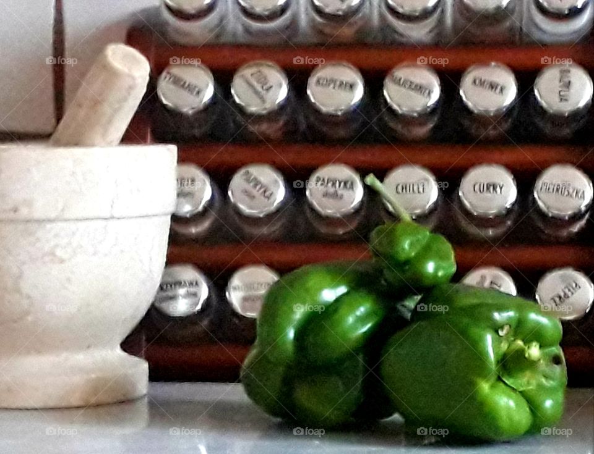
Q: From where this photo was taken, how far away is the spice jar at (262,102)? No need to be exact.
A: 34 in
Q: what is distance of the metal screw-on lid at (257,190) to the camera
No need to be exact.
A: 34 in
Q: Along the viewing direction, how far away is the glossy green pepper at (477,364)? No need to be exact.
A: 28 in
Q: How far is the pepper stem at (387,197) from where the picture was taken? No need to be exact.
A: 32 in
